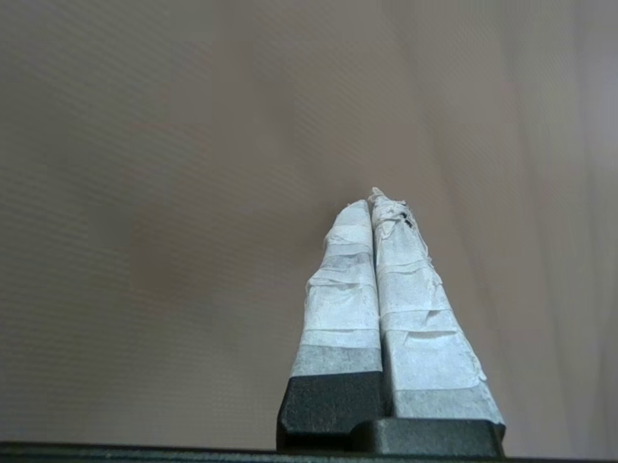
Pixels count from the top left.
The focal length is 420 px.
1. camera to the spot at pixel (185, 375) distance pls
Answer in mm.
148 mm
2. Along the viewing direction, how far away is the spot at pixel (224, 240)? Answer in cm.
14.3 cm
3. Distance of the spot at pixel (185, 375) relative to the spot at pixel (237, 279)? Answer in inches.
1.5 in
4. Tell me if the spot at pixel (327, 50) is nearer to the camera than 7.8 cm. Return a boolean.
False
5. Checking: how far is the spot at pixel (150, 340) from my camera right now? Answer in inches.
5.5 in
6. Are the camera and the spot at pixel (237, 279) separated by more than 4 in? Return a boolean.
True
